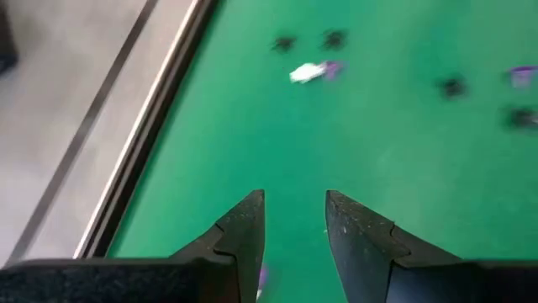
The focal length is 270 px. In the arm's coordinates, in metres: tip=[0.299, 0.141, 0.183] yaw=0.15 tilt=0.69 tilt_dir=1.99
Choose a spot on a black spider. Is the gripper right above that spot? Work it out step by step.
Black spider: pixel (334, 36)
Spot straight below the gripper: (320, 227)
Offset right in the image: about 0.031 m
Offset up in the image: about 0.228 m
Image right, in the arm's axes = (cos(yaw), sin(yaw)) = (cos(0.15), sin(0.15)) = (0.989, 0.149)
Image up, in the arm's axes = (-sin(yaw), cos(yaw)) = (-0.149, 0.989)
Move = offset right * image right + offset up * image up = 0.031 * (0.989, 0.149) + 0.228 * (-0.149, 0.989) = (-0.003, 0.230) m
Goal = tip + move = (0.299, 0.141) + (-0.003, 0.230) = (0.296, 0.371) m
Length of the move = sqrt((-0.003)^2 + 0.230^2) = 0.230 m
Lined up (within 0.02 m)? 0.230 >= 0.02, so no
